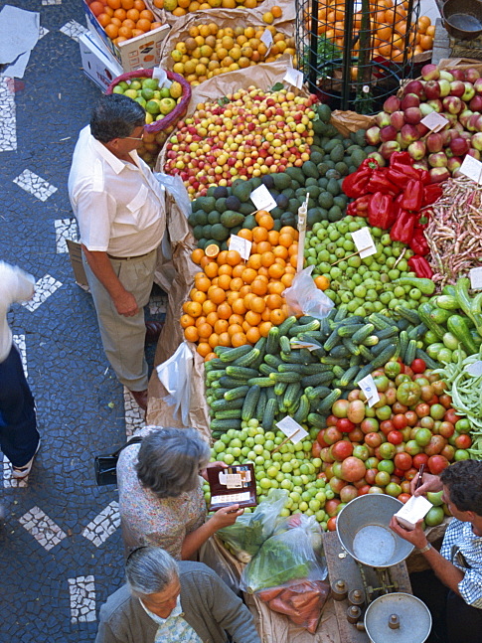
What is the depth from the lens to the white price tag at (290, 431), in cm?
408.2
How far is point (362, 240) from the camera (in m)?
4.55
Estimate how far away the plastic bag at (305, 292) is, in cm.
439.8
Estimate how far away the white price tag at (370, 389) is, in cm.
406.6
